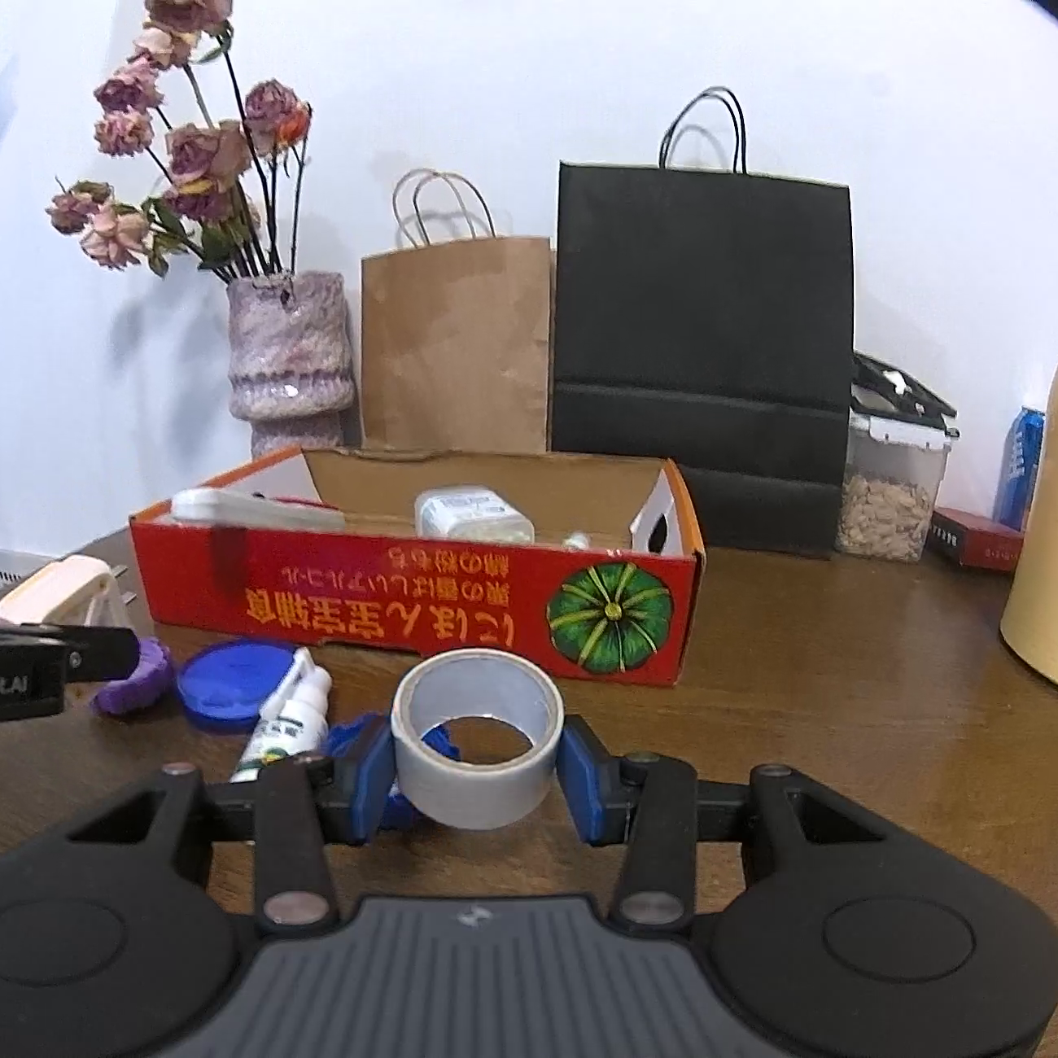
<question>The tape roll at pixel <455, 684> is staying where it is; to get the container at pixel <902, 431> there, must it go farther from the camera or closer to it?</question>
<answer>closer</answer>
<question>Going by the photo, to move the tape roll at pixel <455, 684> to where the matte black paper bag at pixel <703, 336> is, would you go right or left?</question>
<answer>right</answer>
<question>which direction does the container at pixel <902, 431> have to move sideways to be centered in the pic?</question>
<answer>left</answer>
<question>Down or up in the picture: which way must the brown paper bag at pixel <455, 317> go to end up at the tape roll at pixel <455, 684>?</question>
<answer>down</answer>
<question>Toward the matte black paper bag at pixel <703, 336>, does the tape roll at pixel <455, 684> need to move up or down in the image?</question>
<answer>up</answer>
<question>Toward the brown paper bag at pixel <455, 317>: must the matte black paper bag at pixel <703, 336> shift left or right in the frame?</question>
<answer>left</answer>
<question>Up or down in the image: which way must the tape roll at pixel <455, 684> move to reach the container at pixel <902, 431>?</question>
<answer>up</answer>
